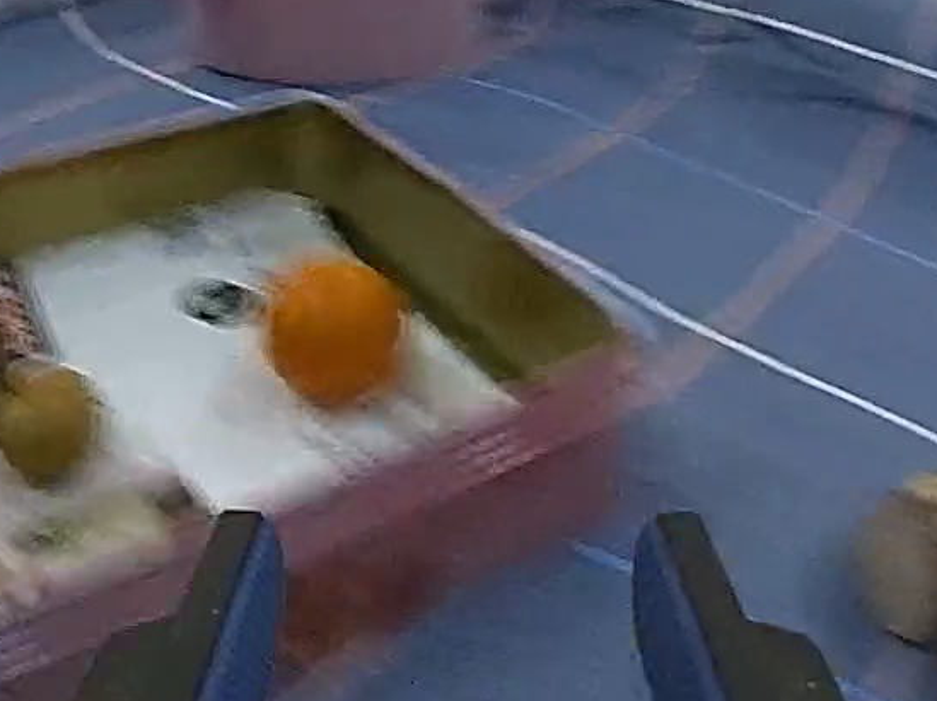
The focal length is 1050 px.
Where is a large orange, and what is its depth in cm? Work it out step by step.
Location: (330, 306)
Opposite edges: (335, 254), (335, 406)
Span in pixels = 406 - 254 = 152 px
Physical span: about 3.7 cm
Distance from the camera = focal length * physical span / span in pixels = 1050 * 3.7 / 152 = 25.6 cm
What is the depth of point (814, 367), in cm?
28.4
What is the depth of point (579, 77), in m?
0.444
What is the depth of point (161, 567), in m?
0.159
